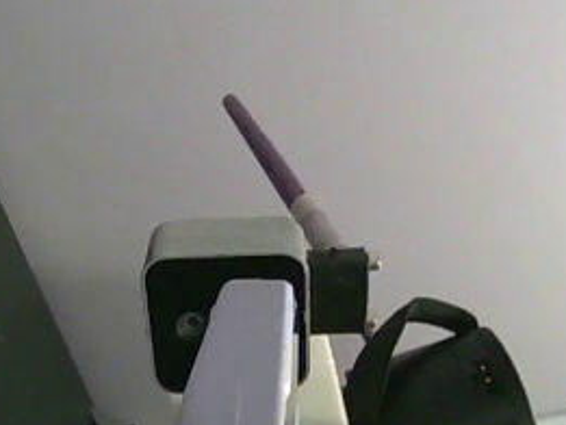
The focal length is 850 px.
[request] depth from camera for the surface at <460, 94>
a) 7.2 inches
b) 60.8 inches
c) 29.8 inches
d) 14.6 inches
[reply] c
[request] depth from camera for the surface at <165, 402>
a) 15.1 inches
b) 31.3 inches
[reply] b
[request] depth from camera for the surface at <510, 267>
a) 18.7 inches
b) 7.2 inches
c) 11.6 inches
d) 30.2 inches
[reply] d
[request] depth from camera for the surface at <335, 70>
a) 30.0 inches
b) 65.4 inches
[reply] a
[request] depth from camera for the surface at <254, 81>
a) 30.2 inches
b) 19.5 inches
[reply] a
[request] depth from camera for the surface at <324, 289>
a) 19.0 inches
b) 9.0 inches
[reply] b
